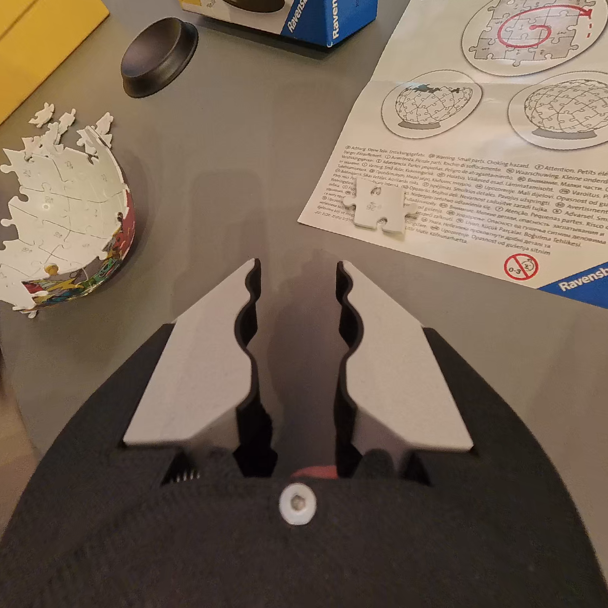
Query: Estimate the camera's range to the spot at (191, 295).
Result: 7.6 inches or so.
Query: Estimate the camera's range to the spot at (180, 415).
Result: 2.7 inches or so.
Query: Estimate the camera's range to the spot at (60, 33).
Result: 13.7 inches or so.
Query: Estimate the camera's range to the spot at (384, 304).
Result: 4.1 inches or so.
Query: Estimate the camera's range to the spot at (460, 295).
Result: 5.4 inches or so.
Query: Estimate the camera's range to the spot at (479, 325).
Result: 5.2 inches or so.
